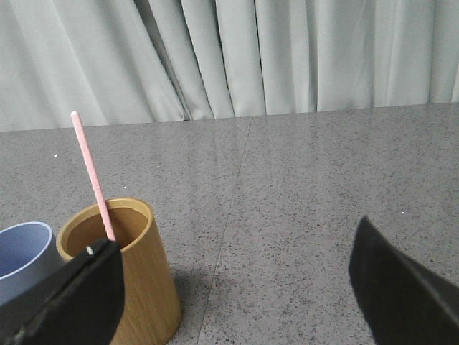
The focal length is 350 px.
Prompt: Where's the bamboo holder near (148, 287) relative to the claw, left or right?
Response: left

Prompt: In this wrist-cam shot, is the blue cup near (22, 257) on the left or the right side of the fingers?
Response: left

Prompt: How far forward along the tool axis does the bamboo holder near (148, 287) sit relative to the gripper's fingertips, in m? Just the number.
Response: 0.148

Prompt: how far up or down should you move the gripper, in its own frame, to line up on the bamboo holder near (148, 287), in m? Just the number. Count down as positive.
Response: +0.133

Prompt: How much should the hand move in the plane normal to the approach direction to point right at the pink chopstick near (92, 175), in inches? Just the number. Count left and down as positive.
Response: (+4.6, +1.6)

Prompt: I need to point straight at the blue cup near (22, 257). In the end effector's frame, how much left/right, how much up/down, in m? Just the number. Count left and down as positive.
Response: (+0.221, +0.154)

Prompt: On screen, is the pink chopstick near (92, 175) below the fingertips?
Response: no

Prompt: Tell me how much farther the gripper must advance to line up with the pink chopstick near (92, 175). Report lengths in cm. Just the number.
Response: 17.2

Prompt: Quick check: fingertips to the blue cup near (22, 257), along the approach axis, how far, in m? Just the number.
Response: 0.219

